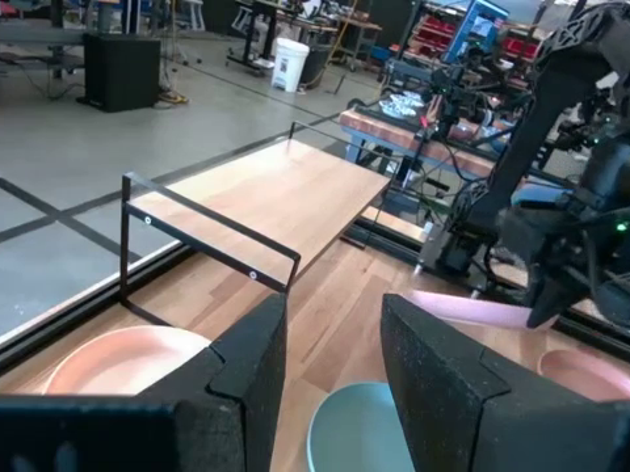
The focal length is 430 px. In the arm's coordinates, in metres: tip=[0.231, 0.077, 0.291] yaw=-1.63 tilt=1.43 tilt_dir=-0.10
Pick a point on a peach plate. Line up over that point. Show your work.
Peach plate: pixel (127, 361)
Spot straight below the gripper: below the picture
Error right in the picture ~ -0.128 m
Error up in the picture ~ 0.252 m
Picture right, in the arm's axes = (cos(yaw), sin(yaw)) = (cos(-1.63), sin(-1.63)) = (-0.059, -0.998)
Picture up, in the arm's axes = (-sin(yaw), cos(yaw)) = (0.998, -0.059)
Move = error right * picture right + error up * picture up = -0.128 * (-0.059, -0.998) + 0.252 * (0.998, -0.059) = (0.259, 0.113) m
Target = tip + move = (0.231, 0.077) + (0.259, 0.113) = (0.490, 0.190) m
Distance to move = sqrt(0.259**2 + 0.113**2) = 0.283 m
Lined up to begin with (within 0.02 m)? 0.283 >= 0.02, so no
